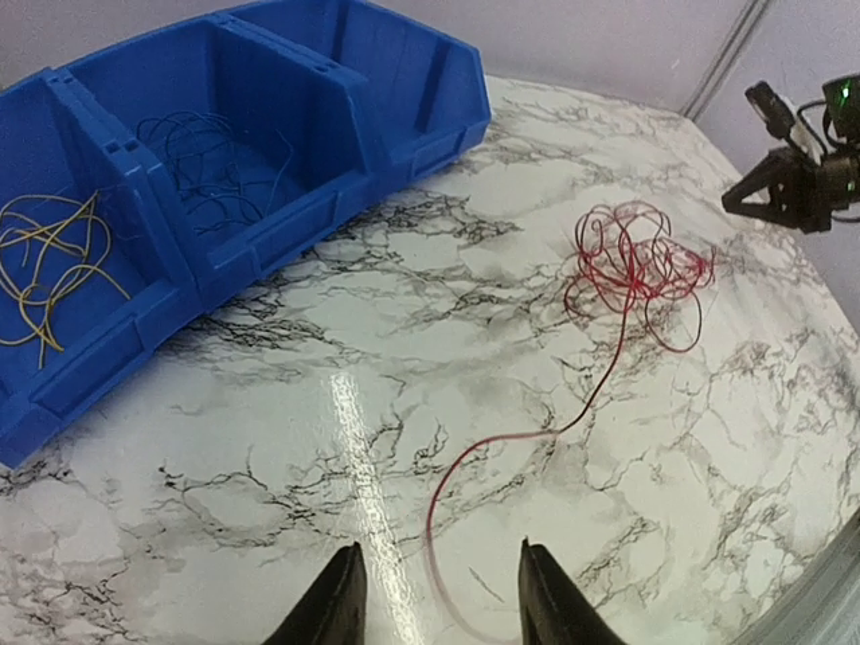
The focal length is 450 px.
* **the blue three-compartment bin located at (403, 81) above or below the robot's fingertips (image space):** above
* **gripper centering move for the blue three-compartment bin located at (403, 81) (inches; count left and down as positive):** (+1.5, -5.8)
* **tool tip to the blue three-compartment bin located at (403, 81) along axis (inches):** 16.4
